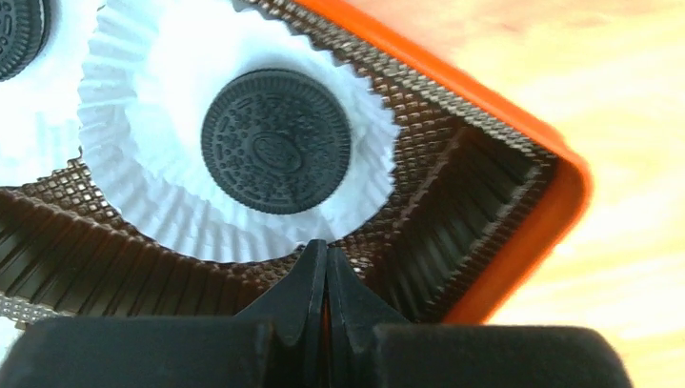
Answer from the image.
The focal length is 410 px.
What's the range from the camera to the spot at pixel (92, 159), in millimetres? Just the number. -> 139
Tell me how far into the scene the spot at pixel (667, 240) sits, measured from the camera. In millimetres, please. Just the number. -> 175
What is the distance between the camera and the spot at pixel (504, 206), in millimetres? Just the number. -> 124
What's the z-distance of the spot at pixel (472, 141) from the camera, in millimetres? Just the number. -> 140
